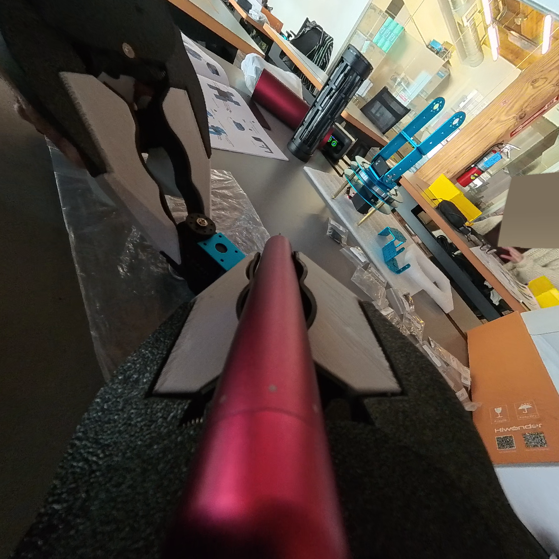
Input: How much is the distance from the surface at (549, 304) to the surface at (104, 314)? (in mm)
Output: Approximately 1655 mm
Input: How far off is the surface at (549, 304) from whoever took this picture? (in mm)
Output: Approximately 1086 mm
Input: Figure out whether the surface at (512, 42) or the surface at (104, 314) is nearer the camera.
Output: The surface at (104, 314)
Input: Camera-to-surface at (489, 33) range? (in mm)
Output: Approximately 3209 mm
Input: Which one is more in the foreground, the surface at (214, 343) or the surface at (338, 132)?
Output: The surface at (214, 343)
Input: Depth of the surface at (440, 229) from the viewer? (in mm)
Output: Approximately 1228 mm
